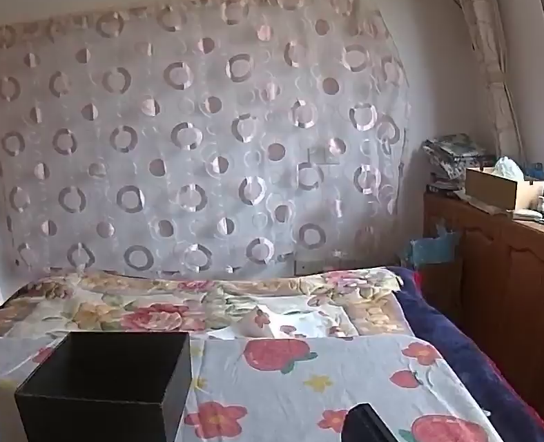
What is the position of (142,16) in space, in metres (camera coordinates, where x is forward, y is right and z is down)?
(2.013, -0.614, -1.116)

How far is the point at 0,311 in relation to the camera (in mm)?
1153

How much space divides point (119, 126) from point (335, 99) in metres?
1.128

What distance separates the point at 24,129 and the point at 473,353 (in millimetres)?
2296

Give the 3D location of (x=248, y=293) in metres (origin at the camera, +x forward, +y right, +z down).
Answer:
(1.421, -0.079, 0.244)

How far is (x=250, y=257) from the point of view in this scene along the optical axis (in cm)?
228.3

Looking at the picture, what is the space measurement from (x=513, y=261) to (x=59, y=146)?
224.0 centimetres

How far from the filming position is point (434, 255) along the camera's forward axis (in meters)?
1.881

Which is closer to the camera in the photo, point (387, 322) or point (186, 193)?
point (387, 322)

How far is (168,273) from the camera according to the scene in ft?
7.374

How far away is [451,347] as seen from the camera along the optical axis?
101.7 centimetres

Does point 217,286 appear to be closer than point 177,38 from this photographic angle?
Yes

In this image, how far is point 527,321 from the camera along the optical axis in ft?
4.527

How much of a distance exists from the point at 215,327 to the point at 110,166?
4.332ft

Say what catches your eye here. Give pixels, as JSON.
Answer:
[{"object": "box", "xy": [110, 392]}]

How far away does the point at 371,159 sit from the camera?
2230 mm

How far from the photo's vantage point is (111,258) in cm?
220.2

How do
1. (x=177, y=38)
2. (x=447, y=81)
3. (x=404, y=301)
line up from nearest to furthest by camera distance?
(x=404, y=301), (x=177, y=38), (x=447, y=81)
